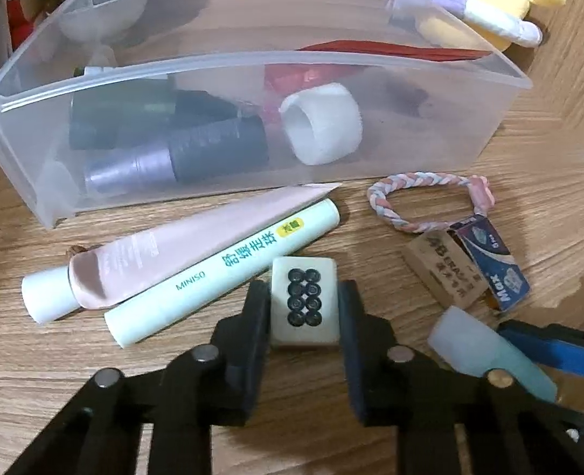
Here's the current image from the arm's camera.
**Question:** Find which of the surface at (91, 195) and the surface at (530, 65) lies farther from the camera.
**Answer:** The surface at (530, 65).

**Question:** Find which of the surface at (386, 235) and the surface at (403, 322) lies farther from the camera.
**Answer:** The surface at (386, 235).

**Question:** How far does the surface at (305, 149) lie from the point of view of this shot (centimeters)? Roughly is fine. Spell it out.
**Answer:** Fourteen centimetres.

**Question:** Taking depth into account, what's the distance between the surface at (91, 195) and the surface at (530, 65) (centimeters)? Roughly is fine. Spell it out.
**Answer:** Forty-five centimetres.

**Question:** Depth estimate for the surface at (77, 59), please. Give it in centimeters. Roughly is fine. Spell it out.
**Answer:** Fifteen centimetres.

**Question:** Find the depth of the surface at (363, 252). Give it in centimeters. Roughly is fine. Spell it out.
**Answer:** Fifteen centimetres.

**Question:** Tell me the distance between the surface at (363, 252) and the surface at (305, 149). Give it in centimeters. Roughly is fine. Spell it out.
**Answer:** Five centimetres.

